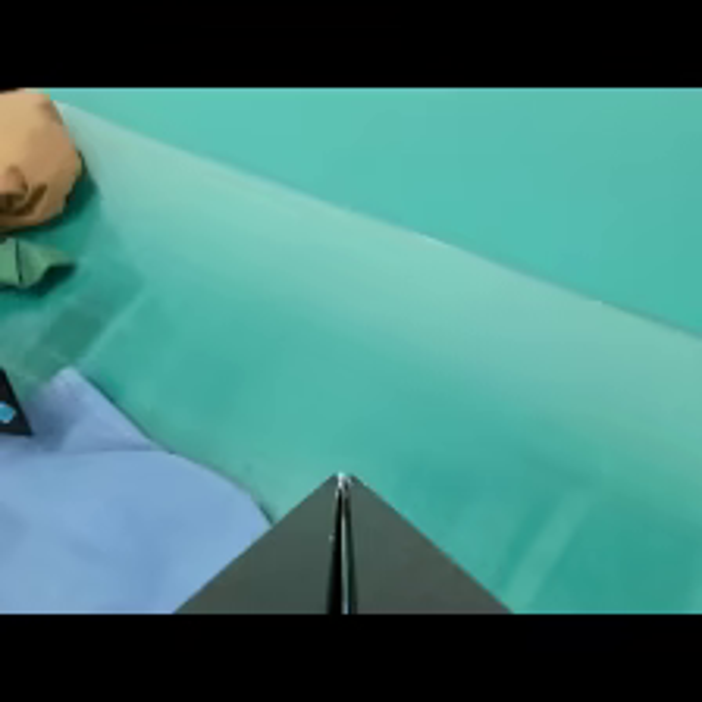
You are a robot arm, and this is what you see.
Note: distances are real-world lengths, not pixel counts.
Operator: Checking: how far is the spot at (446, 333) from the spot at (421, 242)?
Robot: 4.5 in
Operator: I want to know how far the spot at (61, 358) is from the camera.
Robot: 29.1 in
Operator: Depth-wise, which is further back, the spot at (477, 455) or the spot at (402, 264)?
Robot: the spot at (402, 264)
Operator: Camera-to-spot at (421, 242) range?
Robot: 28.8 in
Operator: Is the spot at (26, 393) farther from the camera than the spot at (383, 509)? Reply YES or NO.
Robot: YES
